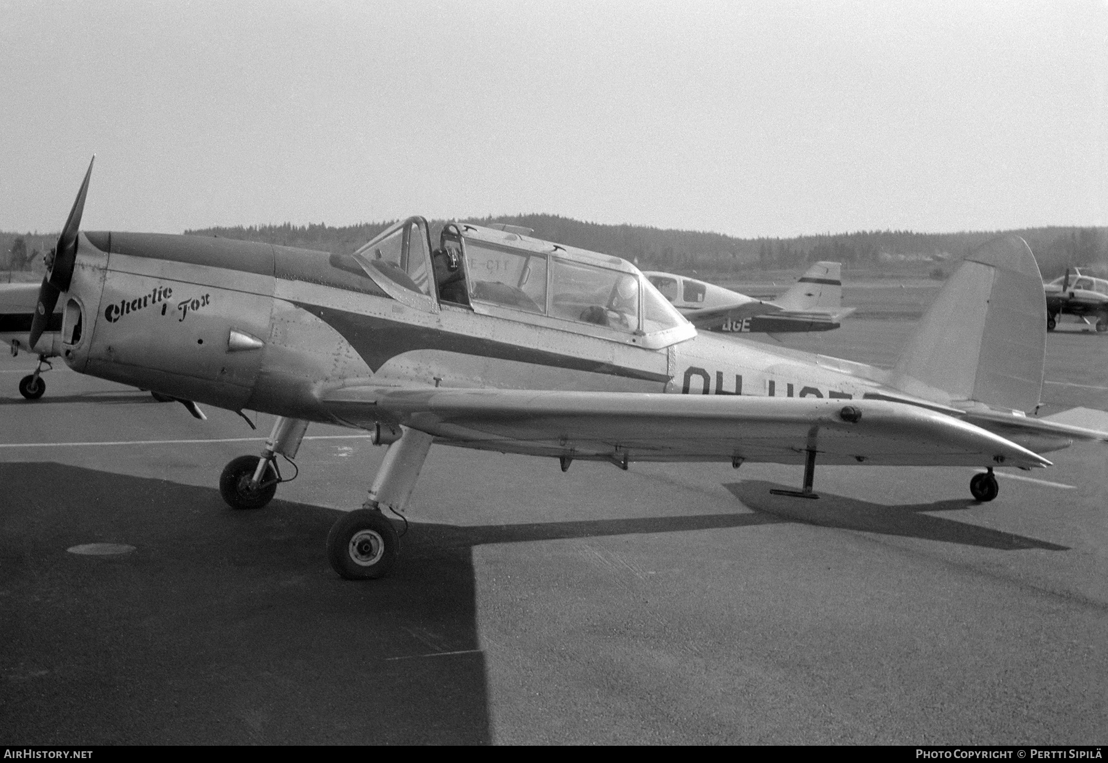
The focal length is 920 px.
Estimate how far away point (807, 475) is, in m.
4.551
